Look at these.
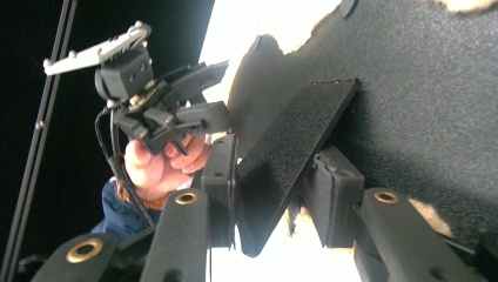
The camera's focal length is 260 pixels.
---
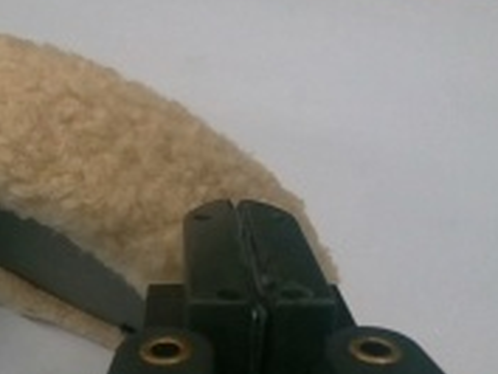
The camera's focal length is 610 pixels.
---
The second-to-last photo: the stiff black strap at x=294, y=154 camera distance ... 0.095m
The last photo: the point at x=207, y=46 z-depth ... 0.356m
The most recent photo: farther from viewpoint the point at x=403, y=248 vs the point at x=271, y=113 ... the point at x=271, y=113
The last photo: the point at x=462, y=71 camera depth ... 0.321m
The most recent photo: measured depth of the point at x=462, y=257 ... 0.230m
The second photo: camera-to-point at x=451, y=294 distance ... 0.218m
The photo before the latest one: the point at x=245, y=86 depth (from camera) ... 0.262m
